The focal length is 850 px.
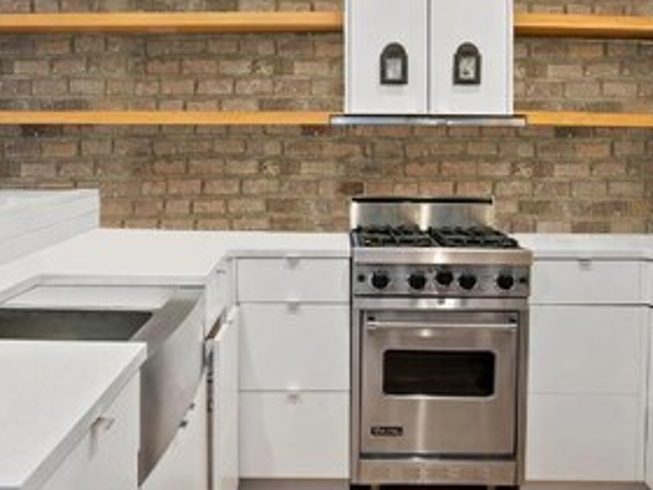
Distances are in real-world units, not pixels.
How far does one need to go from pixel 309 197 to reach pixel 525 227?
964mm

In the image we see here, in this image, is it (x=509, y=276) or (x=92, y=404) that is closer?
(x=92, y=404)

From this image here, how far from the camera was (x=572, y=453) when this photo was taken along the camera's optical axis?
128 inches

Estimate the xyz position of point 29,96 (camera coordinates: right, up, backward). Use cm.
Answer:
(-131, 66, -370)

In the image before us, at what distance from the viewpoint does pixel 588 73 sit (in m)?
3.68

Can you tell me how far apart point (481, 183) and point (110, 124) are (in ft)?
5.35

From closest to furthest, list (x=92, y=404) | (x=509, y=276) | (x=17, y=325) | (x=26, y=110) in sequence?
(x=92, y=404)
(x=17, y=325)
(x=509, y=276)
(x=26, y=110)

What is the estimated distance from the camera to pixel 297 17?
3326 mm

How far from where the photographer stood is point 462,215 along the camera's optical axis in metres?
3.68

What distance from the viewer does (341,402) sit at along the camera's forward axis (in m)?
3.20

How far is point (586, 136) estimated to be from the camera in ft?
12.1

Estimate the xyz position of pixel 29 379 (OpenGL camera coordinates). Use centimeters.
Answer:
(-44, -19, -127)

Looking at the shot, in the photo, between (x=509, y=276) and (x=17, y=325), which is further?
(x=509, y=276)

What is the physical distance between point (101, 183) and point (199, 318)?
1.73 meters

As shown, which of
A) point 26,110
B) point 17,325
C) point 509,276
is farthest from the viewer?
point 26,110

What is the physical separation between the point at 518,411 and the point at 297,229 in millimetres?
1206

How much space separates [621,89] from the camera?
3699 mm

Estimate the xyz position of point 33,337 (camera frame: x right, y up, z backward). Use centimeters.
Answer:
(-70, -22, -207)

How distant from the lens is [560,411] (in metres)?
3.23

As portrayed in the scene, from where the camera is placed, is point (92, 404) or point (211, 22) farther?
point (211, 22)

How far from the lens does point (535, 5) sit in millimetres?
3642

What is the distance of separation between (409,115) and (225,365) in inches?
48.6

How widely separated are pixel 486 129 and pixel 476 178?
219mm
